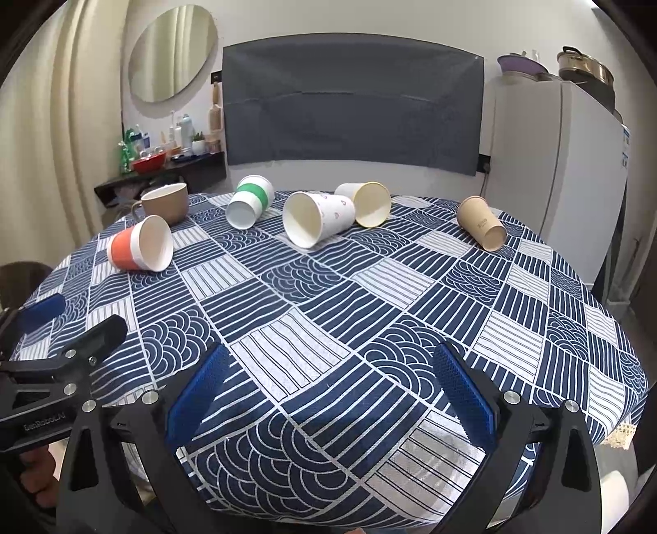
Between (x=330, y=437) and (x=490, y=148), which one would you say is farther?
(x=490, y=148)

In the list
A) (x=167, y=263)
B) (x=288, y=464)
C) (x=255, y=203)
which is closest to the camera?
(x=288, y=464)

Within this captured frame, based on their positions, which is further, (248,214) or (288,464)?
(248,214)

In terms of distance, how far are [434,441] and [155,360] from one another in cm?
22.5

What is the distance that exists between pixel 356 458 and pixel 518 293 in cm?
28.0

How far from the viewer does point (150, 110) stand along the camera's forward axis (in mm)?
866

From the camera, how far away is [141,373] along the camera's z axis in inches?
6.25

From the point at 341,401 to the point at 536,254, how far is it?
44.6 cm

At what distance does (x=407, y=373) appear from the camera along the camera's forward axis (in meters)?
0.176

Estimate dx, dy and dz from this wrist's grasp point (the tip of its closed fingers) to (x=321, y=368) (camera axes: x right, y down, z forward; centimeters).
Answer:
(-0.5, 3.5, 5.4)

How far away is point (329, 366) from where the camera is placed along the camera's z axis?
7.25 inches

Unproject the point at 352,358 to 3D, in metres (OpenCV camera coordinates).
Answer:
(0.020, 0.067, 0.190)

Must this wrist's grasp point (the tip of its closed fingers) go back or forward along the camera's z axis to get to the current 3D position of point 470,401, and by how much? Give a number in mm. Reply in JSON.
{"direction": "back", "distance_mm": 57}

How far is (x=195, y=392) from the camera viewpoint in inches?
2.96

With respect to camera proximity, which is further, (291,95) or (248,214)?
(291,95)

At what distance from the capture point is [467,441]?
0.397 feet

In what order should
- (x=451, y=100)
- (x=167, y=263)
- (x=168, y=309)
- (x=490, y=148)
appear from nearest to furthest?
1. (x=168, y=309)
2. (x=167, y=263)
3. (x=451, y=100)
4. (x=490, y=148)

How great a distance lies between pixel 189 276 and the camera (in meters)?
0.282

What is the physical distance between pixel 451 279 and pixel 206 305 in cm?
28.2

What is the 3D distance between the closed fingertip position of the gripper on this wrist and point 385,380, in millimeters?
74

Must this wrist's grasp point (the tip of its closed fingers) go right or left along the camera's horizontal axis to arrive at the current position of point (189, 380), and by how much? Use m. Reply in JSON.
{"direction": "left", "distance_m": 0.051}

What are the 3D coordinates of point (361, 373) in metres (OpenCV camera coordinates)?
(0.026, 0.075, 0.178)

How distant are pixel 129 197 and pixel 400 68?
1322mm

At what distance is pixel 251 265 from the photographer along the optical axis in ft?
1.000

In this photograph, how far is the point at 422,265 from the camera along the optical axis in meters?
0.310

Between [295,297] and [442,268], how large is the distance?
0.192 m

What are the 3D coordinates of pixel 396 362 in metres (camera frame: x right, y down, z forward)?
(0.055, 0.071, 0.186)
